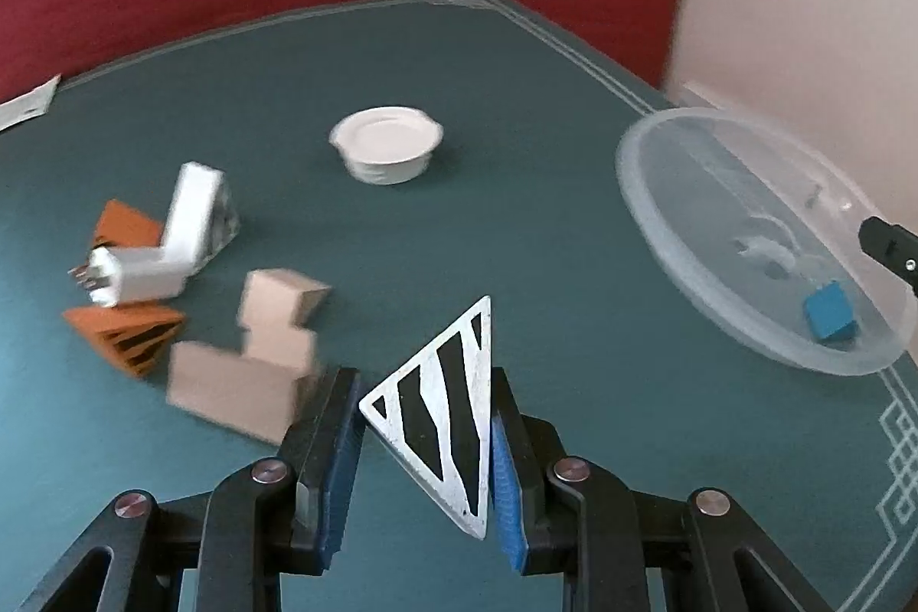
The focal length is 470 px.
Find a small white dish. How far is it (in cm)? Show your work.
Pixel: (384, 140)
Edges: (332, 146), (439, 146)
Size in pixels = 439 - 332 = 107 px
Physical size ≈ 6.9 cm
Distance = focal length × physical size / size in pixels = 470 × 6.9 / 107 = 30.3 cm
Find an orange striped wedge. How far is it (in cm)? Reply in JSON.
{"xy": [125, 331], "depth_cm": 18.0}
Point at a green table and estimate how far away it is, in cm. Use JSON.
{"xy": [500, 88], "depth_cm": 38.8}
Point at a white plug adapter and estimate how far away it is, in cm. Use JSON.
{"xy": [138, 271], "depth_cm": 20.1}
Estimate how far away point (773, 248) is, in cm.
24.6
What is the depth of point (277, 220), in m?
0.28
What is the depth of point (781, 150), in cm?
27.7
